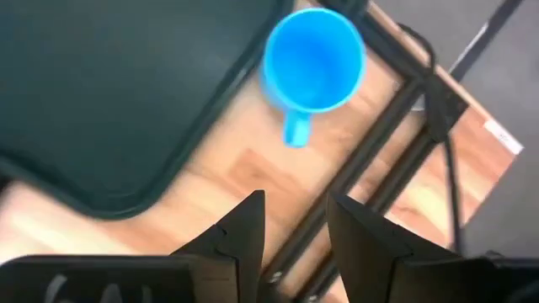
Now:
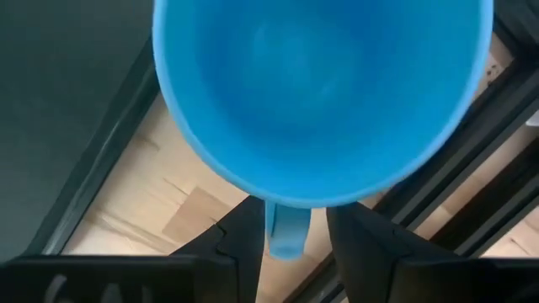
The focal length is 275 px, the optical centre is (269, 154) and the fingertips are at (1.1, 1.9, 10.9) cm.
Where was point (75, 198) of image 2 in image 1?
[176, 158]
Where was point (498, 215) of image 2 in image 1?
[407, 161]
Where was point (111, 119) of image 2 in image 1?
[207, 107]
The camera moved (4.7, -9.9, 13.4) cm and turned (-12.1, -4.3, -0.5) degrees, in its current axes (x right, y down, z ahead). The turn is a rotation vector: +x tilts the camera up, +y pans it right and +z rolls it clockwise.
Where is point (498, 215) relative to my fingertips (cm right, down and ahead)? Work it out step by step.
Same point in image 1: (407, 161)
Lens distortion: small
Corrected for the turn = (407, 161) rotated by (12.1, 4.3, 0.5) degrees = (437, 103)
Shift in y = 103 - 215 = -112 px
Pixels from centre = 103 - 154 = -51 px
Depth = (focal length * move down - pixels from centre * move ahead) / shift = (275 * (-9.9) - (-51) * 13.4) / (-112) = (-2722.5 - (-683.4)) / (-112) = -2039.1 / (-112) = 18.2 cm
Right of the camera ≈ 15.3 cm
Down from the camera ≈ 4.1 cm
From the fingertips = (right, down, depth) - fingertips = (15.3, 4.1, 18.2) - (1.1, 1.9, 10.9) = (14.2, 2.2, 7.3) cm
Between the fingers? no
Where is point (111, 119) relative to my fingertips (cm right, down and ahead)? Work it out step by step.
Same point in image 1: (207, 107)
Lens distortion: small
Corrected for the turn = (207, 107) rotated by (12.1, 4.3, 0.5) degrees = (226, 45)
Shift in x = 226 - 111 = 115 px
Pixels from centre = 226 - 269 = -43 px
Depth = (focal length * move right - pixels from centre * move ahead) / shift = (275 * 4.7 - (-43) * 13.4) / 115 = (1292.5 - (-576.2)) / 115 = 1868.7 / 115 = 16.2 cm
Right of the camera = (x - centre x) * depth / focal length = (111 - 269) * 16.2 / 275 = -9.3 cm
Down from the camera = (y - centre y) * depth / focal length = (119 - 154) * 16.2 / 275 = -2.1 cm
From the fingertips = (right, down, depth) - fingertips = (-9.3, -2.1, 16.2) - (1.1, 1.9, 10.9) = (-10.4, -4.0, 5.3) cm
Between the fingers? no
